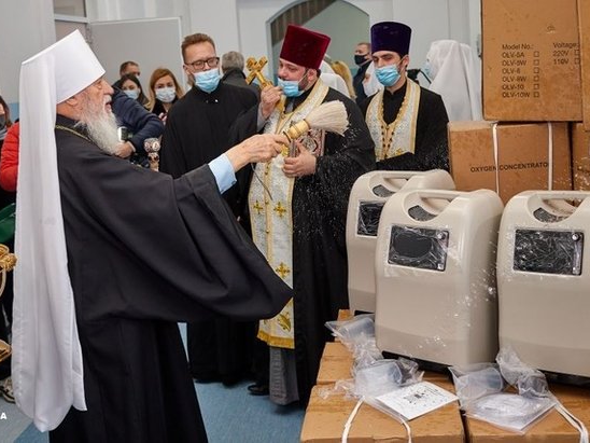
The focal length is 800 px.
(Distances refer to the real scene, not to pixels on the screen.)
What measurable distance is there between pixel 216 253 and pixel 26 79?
0.67m

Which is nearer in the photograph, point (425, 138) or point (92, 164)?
point (92, 164)

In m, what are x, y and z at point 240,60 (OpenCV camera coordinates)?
(-0.36, -1.06, 5.27)

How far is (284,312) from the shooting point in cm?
334

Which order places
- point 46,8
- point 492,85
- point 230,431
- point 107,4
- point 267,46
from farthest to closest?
1. point 267,46
2. point 107,4
3. point 46,8
4. point 230,431
5. point 492,85

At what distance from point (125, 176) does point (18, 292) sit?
429 mm

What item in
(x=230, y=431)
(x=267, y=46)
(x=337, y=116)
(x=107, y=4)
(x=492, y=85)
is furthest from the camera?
(x=267, y=46)

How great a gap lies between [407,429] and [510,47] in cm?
103

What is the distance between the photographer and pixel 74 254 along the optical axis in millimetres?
2099

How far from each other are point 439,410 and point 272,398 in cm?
195

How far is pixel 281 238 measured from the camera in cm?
335

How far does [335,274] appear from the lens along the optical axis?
3292mm

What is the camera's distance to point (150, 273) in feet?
6.97

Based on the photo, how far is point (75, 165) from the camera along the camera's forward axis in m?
2.10

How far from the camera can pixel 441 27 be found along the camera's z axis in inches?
380

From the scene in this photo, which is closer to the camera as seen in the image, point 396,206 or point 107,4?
point 396,206

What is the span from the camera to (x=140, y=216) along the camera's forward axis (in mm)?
2063

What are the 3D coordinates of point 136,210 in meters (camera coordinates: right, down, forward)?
(-0.41, -0.03, 2.06)

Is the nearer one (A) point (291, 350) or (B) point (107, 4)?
(A) point (291, 350)

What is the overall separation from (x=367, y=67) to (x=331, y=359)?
5.89 meters

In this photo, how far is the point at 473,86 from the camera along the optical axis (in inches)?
210

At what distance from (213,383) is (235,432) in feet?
2.04

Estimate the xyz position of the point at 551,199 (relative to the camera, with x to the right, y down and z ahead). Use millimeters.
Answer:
(574, -48, 1793)
